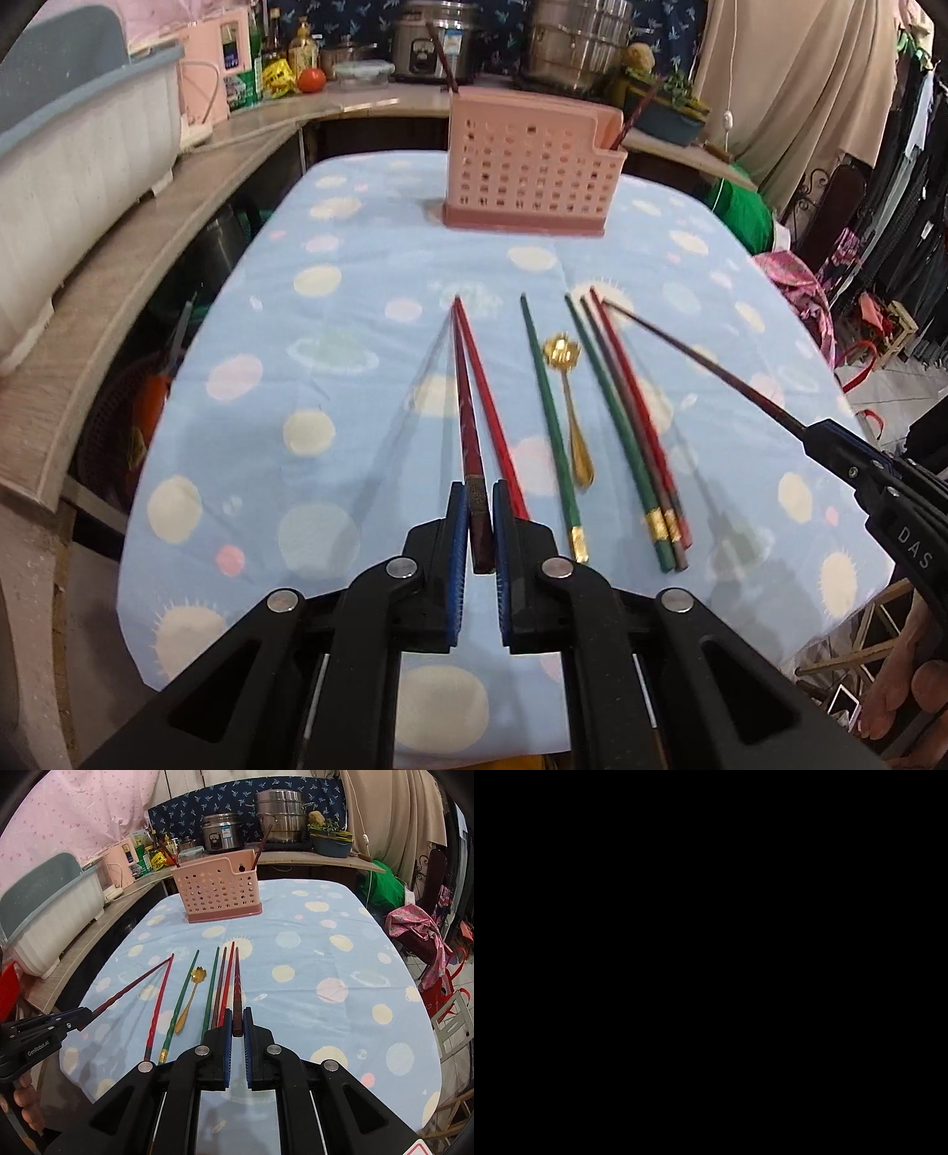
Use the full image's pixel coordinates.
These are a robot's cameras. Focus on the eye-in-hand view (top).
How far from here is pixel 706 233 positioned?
0.477 metres

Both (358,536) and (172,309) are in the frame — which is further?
(172,309)

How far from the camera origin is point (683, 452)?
24.6 centimetres

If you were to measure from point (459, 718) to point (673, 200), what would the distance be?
2.311ft

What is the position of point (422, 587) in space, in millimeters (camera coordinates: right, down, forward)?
(-11, 44, 76)

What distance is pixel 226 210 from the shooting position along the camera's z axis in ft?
1.695

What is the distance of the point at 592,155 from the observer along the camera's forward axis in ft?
1.074

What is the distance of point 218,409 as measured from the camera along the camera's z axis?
23.1 cm

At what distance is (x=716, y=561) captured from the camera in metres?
0.198

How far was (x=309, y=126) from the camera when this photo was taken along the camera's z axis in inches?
26.65

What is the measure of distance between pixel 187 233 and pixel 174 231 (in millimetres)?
14

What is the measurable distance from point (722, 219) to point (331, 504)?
1219 millimetres

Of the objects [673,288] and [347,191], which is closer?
[673,288]

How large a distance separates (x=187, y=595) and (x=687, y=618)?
24.2 centimetres

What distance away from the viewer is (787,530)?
8.24 inches

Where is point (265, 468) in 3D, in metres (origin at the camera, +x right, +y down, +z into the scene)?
(-0.128, 0.051, 0.212)

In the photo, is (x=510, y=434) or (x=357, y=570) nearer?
(x=357, y=570)
